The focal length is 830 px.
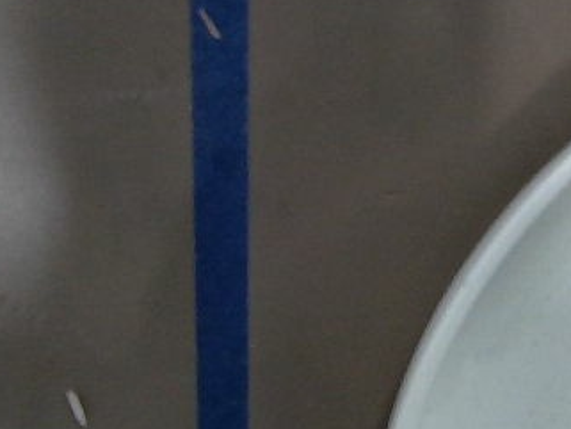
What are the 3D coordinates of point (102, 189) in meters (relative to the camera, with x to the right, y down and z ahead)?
(-0.033, -0.004, 0.149)

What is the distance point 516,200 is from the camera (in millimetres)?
168

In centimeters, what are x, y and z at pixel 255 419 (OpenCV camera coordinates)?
(-0.6, 4.2, 17.0)

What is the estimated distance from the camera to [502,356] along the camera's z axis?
6.85 inches

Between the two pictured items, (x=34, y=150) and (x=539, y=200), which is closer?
(x=34, y=150)

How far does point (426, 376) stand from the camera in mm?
172

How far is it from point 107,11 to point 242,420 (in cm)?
8.4

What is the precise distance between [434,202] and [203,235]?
0.046m

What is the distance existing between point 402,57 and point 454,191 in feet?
0.095

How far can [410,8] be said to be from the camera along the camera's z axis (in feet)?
0.502

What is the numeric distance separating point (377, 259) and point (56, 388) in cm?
6.7

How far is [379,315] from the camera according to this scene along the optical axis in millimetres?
170

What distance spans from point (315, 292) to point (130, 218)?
0.129 feet

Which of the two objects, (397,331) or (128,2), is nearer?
(128,2)

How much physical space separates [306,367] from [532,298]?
4.9 centimetres

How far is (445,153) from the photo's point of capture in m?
0.163

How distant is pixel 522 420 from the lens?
179 millimetres

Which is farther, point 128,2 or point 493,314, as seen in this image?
point 493,314

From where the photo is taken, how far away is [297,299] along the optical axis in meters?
0.164

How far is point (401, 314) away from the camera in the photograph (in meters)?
0.171

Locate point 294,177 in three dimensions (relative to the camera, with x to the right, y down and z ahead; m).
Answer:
(0.002, -0.007, 0.157)
